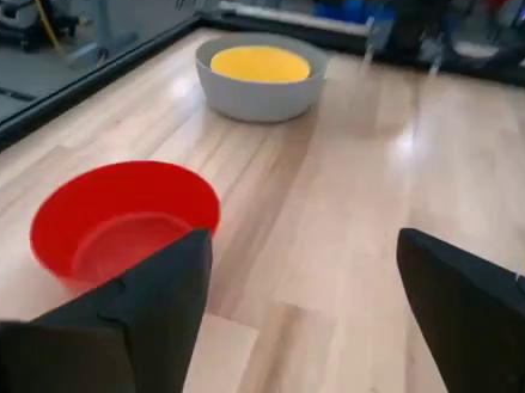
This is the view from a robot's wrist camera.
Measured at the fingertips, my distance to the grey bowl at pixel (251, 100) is 0.328 m.
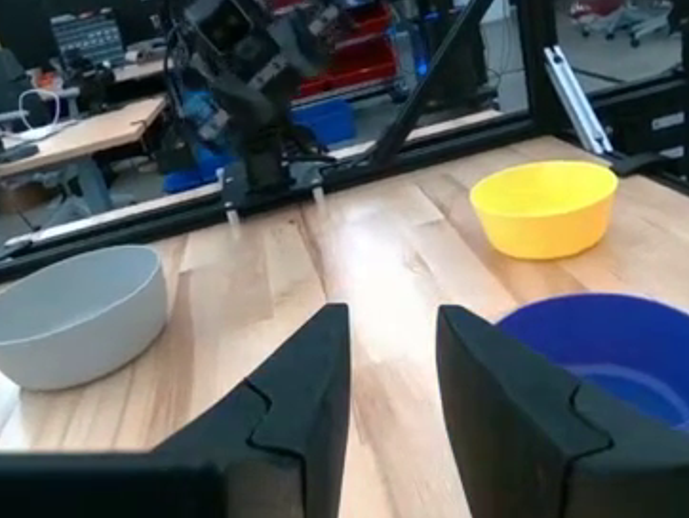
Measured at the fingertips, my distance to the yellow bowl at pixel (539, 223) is 0.401 m.
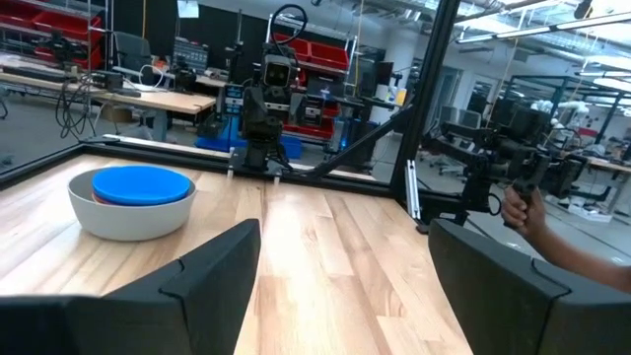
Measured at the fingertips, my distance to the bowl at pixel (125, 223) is 0.382 m.
